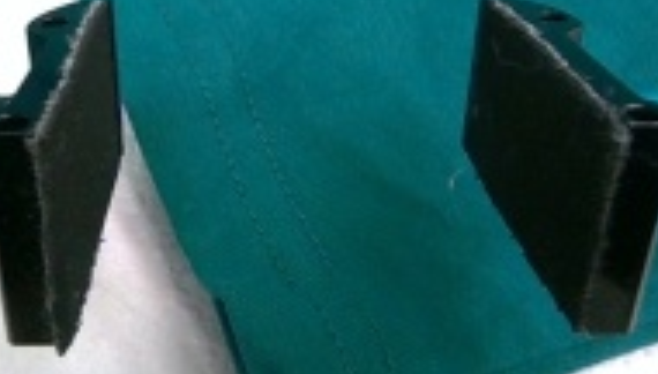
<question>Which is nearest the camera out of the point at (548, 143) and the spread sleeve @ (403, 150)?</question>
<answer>the point at (548, 143)</answer>
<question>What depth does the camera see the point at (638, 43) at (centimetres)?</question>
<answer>~12.2 centimetres</answer>
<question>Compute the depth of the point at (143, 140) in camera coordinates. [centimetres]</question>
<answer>~11.7 centimetres</answer>
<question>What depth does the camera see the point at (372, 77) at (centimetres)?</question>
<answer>~12.3 centimetres</answer>
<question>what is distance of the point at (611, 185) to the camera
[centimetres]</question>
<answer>~7.6 centimetres</answer>
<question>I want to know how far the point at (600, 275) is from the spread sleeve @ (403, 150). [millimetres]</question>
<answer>~45 millimetres</answer>
